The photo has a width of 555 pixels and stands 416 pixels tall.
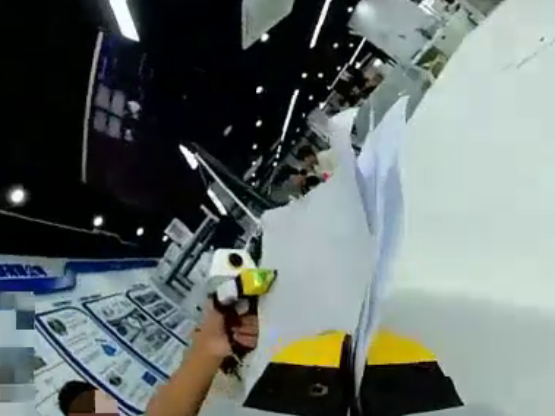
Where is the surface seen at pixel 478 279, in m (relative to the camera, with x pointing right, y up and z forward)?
(0.113, -0.044, 0.148)

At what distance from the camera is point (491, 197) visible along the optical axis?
18.4cm

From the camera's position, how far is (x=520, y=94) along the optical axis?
22.3cm

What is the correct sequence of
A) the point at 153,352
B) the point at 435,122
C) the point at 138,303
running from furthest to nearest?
the point at 138,303, the point at 153,352, the point at 435,122

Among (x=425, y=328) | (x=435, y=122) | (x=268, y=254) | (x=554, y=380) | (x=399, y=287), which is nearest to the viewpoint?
(x=554, y=380)

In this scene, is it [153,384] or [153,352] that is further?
[153,352]

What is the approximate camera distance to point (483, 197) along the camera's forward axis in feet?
0.638

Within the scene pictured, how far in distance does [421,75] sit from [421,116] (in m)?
2.824

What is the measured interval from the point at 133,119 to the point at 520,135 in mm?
935

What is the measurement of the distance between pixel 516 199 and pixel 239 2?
3.322 m

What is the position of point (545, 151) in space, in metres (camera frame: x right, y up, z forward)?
(0.176, 0.037, 0.145)

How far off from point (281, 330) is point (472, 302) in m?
0.196

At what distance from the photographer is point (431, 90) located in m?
0.739

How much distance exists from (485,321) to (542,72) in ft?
0.841

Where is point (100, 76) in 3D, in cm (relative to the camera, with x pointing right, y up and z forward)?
(-55.0, 36.3, 74.6)

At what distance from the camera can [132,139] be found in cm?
88.8

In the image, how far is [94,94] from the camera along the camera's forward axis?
784 millimetres

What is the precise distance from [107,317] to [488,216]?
3.184m

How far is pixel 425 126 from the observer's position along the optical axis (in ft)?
1.757

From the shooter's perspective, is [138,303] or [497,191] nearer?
[497,191]

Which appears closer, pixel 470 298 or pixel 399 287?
pixel 470 298

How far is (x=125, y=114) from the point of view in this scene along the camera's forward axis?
830mm

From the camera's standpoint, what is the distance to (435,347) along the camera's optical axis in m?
0.144
